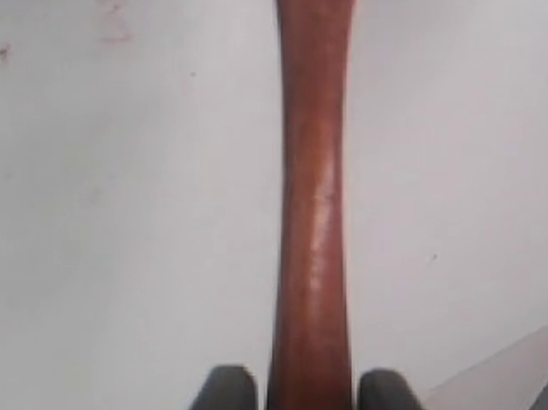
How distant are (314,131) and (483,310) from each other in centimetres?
46.3

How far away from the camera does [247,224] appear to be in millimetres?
338

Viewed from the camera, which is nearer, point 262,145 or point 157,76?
point 157,76

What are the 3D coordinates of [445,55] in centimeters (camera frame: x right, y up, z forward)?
(6.9, 6.0, 34.4)

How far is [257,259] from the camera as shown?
35.8 centimetres

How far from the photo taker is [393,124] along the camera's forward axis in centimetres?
35.3

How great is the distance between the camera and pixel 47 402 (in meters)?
0.34

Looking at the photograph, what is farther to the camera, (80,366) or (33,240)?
(80,366)

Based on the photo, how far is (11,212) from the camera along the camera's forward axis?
10.45 inches

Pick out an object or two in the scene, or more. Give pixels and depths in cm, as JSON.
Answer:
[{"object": "spoon", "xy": [314, 195], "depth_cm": 10.5}]

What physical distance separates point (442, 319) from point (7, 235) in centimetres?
31.0

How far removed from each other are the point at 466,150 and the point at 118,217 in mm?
182

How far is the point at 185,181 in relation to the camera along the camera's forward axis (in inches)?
11.87

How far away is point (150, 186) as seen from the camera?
29.4cm

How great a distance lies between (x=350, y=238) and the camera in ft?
1.28

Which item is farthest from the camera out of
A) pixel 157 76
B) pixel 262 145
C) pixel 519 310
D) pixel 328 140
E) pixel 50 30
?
pixel 519 310

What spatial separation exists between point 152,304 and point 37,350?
0.05 m

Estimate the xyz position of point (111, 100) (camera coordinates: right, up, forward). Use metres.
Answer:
(-0.049, 0.031, 0.261)
